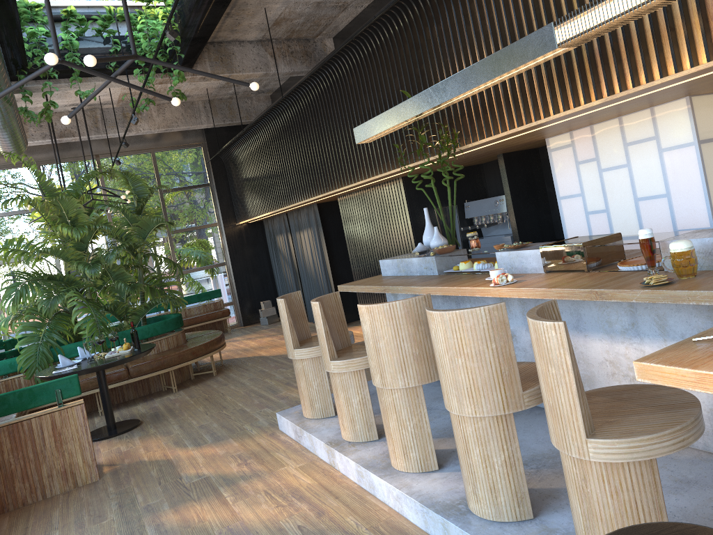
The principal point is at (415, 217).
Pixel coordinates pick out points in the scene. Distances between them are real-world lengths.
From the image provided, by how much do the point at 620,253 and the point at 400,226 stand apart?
15.0 feet

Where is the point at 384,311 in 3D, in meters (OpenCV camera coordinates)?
(-0.17, 0.52, 3.42)

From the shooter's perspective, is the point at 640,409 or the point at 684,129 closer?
the point at 640,409

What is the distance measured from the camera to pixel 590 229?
5664 mm

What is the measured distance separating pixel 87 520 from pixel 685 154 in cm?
493

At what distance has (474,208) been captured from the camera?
7.50 metres

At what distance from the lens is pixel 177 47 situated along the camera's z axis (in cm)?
679

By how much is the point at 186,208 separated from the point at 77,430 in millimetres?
7912

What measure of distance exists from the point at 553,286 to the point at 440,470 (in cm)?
120

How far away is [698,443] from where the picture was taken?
121 inches

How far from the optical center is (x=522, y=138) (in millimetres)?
5461

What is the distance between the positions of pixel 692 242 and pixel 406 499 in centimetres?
191

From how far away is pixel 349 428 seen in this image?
13.6 feet

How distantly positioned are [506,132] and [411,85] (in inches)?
58.4

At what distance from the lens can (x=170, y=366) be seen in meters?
7.44

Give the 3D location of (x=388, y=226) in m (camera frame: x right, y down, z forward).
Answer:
(-0.34, 0.11, 7.94)

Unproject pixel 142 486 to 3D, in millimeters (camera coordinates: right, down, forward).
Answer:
(-1992, 1961, 4517)

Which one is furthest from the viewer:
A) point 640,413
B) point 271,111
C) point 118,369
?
point 271,111

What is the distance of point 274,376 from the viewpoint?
7.29 meters

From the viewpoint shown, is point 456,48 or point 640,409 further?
point 456,48

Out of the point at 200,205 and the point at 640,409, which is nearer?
the point at 640,409

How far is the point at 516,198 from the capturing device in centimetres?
686

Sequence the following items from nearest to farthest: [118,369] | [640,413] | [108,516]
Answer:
[640,413]
[108,516]
[118,369]
